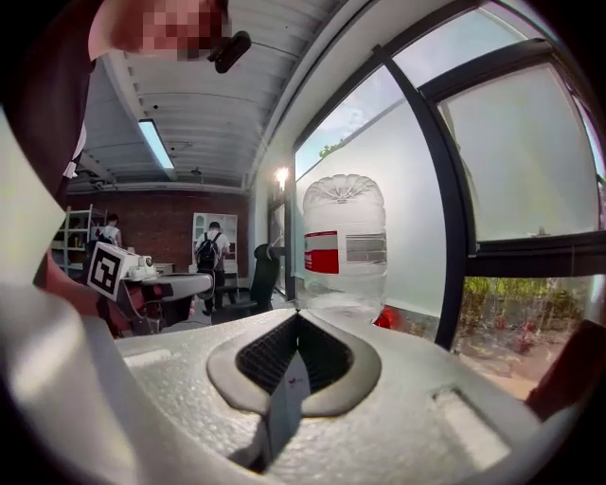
Let me know the depth of the bottle at <346, 246>. Measure in meters. -> ~0.32 metres
Let me know the depth of the surface at <236, 163>. Measure in meters. -> ~2.64 metres
Let me know the depth of the surface at <363, 235>. Measure in meters. -> ~0.31 metres
Let me know the depth of the surface at <312, 136>. Measure in meters. -> ~1.48 metres
Let me know the depth of the surface at <195, 182>. Measure in meters. -> ~2.74 metres
